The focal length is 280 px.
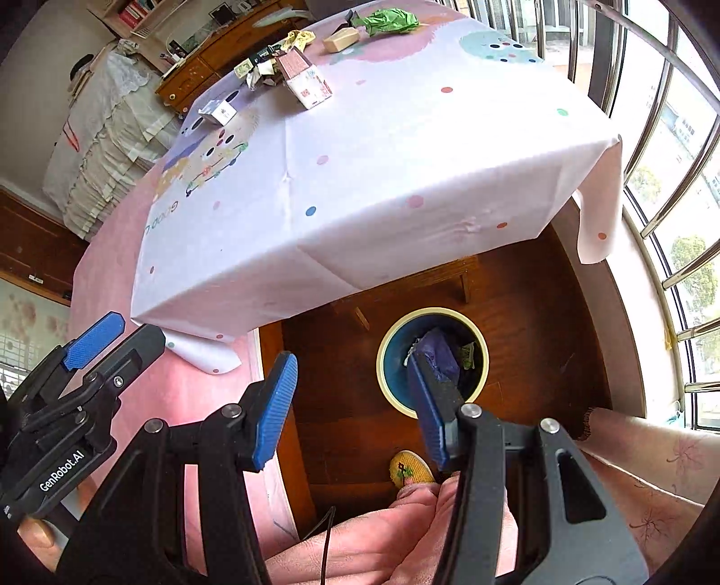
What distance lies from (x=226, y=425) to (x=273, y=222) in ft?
0.798

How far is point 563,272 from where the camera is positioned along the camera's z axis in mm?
734

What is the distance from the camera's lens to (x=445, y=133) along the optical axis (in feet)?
0.736

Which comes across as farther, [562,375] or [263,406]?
[562,375]

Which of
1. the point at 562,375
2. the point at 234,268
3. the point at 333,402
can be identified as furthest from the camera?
the point at 333,402

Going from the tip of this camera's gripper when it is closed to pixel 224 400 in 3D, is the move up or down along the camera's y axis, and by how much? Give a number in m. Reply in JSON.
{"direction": "down", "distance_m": 0.229}

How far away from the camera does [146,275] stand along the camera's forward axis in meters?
0.388

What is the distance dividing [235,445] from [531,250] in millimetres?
994

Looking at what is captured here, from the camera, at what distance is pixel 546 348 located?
706 millimetres

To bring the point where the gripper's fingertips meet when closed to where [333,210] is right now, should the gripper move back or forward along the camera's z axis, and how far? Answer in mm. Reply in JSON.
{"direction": "forward", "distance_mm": 125}

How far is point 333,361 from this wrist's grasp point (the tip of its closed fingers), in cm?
88.3

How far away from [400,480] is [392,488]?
0.348 ft

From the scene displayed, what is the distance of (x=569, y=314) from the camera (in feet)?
2.288

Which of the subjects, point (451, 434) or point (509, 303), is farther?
point (509, 303)

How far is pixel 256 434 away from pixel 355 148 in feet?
0.883

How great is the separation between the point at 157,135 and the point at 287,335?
1.802m

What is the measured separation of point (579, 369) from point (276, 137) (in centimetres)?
101.9

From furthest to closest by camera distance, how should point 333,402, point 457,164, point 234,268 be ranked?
point 333,402 → point 234,268 → point 457,164

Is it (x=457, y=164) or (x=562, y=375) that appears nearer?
(x=457, y=164)

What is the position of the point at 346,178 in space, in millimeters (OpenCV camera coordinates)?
(-4, -104, 257)

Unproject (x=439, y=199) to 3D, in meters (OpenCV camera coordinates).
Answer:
(0.078, -0.075, 0.226)

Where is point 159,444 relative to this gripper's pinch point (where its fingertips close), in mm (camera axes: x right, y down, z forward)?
(-61, 13, -70)

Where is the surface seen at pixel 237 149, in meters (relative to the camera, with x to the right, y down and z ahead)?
(-0.174, -0.208, 0.363)

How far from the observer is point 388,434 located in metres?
0.833

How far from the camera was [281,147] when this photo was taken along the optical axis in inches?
12.39

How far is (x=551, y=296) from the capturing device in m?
0.737

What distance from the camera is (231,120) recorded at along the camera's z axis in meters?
0.421
